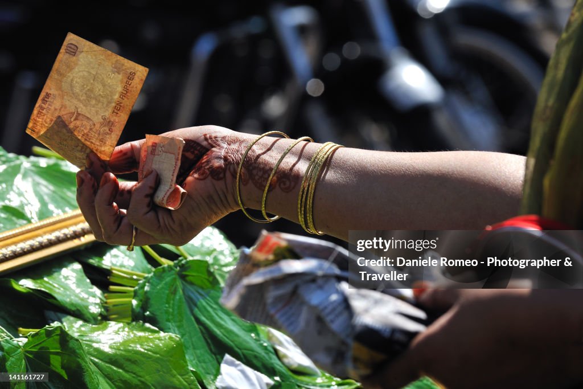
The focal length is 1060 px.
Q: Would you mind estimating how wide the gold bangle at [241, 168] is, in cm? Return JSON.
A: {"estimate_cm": 6.2}
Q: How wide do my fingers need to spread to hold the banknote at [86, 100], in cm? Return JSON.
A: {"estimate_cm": 6.5}
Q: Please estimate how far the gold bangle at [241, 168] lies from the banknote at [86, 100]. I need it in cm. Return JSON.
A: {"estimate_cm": 12.6}
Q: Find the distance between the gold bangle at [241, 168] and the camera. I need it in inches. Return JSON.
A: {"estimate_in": 31.7}
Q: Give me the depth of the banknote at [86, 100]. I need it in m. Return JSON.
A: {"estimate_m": 0.786}
